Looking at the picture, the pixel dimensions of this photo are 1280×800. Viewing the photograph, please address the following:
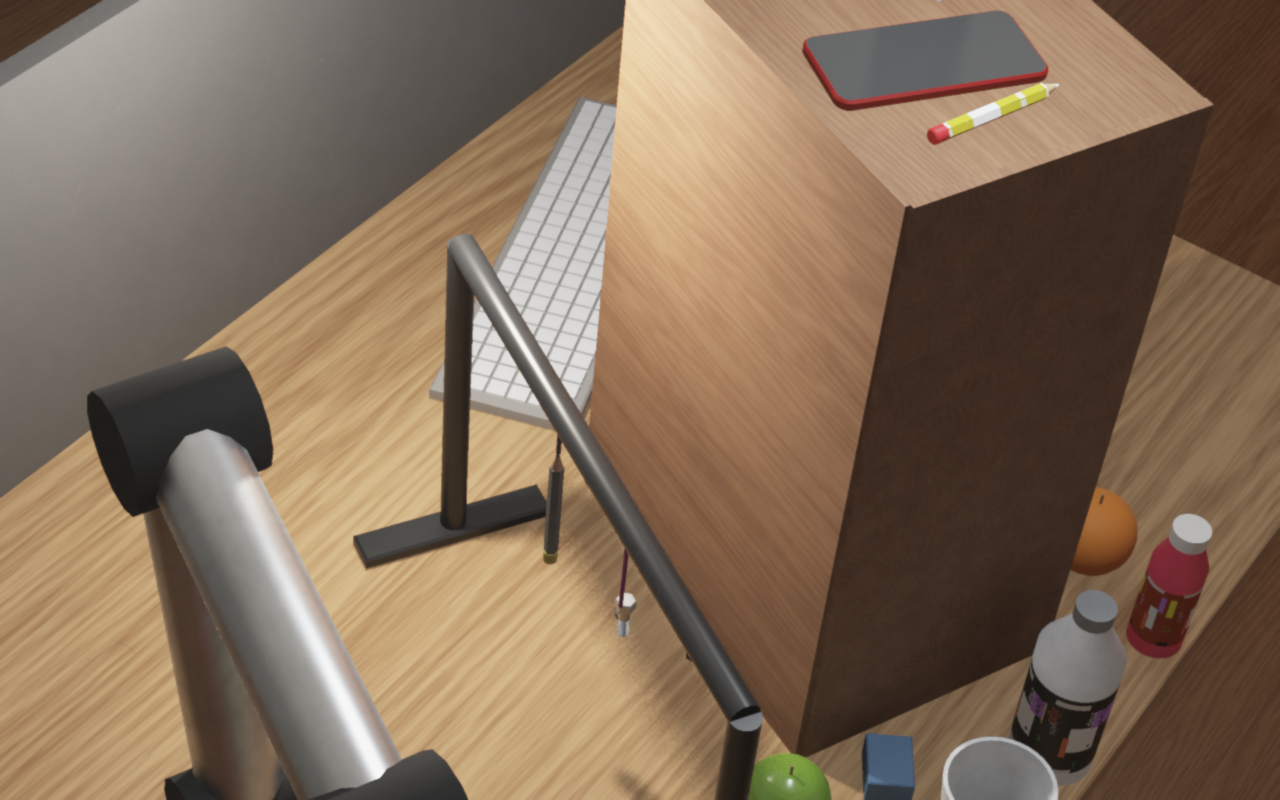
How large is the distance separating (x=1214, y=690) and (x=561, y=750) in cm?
150.5

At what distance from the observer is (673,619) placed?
58.54 inches

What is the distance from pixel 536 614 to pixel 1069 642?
1.391ft

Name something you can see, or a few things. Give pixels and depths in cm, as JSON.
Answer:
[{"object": "bottle", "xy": [1071, 687], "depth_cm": 172.5}]

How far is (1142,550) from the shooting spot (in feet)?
6.51

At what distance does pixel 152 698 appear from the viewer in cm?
179.9

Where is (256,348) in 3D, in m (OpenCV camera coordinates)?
(-0.332, -0.045, 2.074)

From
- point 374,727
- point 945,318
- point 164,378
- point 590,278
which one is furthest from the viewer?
point 590,278

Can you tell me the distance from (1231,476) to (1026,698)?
1.279 ft

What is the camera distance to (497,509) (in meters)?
1.95

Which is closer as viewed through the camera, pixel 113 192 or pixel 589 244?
pixel 113 192

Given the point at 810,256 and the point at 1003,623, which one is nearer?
the point at 810,256

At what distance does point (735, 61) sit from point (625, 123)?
0.18 m

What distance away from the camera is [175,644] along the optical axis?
1.50 metres

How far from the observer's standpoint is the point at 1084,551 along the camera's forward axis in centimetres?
191.8

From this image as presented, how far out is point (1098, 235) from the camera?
1.55 m

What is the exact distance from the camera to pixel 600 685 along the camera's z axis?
184.1 centimetres

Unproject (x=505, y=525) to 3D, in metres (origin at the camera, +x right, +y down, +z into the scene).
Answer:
(-0.109, 0.102, 1.942)
